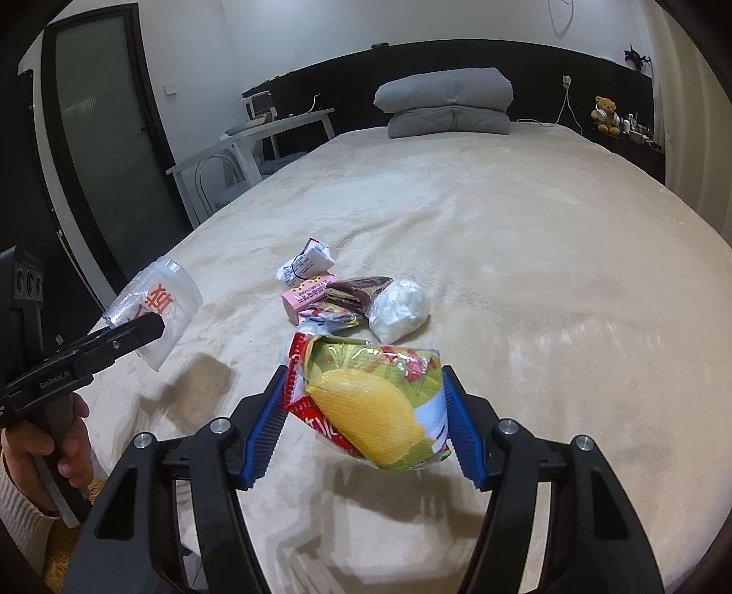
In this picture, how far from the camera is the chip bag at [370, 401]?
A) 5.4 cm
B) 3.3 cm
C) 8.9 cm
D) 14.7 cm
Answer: C)
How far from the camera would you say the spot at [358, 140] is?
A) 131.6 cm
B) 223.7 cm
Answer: A)
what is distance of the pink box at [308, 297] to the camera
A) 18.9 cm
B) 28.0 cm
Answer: B)
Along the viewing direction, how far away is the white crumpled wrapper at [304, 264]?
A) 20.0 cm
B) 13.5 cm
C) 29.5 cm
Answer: C)
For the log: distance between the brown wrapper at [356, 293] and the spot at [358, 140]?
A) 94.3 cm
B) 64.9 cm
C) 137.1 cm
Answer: C)
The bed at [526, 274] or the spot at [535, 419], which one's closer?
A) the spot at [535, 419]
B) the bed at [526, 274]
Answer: A)
